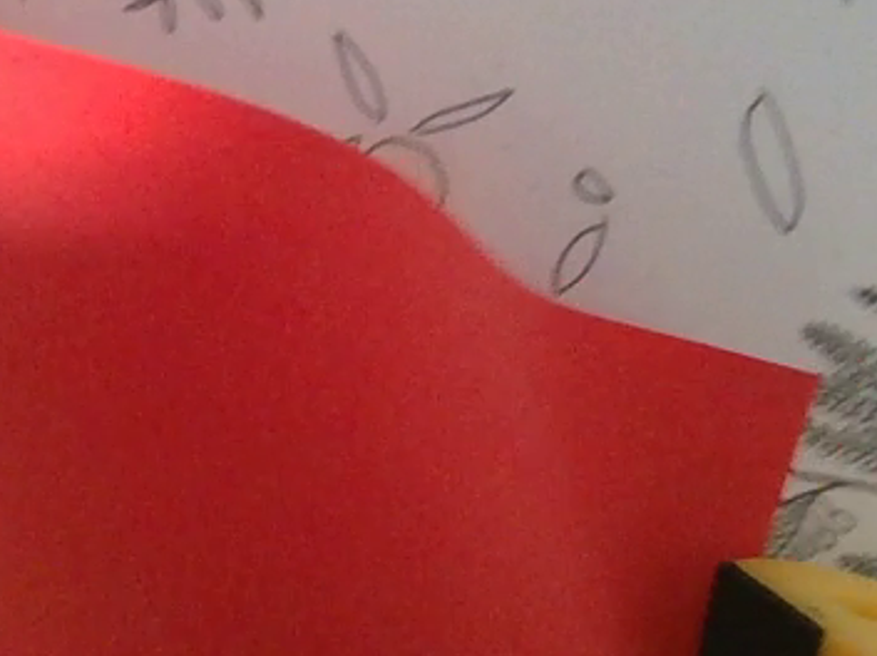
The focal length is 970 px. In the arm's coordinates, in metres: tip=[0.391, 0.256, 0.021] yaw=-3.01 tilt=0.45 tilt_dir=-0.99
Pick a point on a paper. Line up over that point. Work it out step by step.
Paper: pixel (127, 393)
Where the gripper would land: (329, 592)
Gap right in the image ≈ -0.021 m
Gap up in the image ≈ 0.020 m
Image right, in the arm's axes = (cos(yaw), sin(yaw)) = (cos(-3.01), sin(-3.01)) = (-0.991, -0.131)
Image up, in the arm's axes = (-sin(yaw), cos(yaw)) = (0.131, -0.991)
Move = gap right * image right + gap up * image up = -0.021 * (-0.991, -0.131) + 0.020 * (0.131, -0.991) = (0.023, -0.017) m
Target = tip + move = (0.391, 0.256) + (0.023, -0.017) = (0.414, 0.239) m
Distance to move = sqrt(0.023^2 + (-0.017)^2) = 0.029 m
Lined up before moving (within 0.02 m)? 0.029 >= 0.02, so no
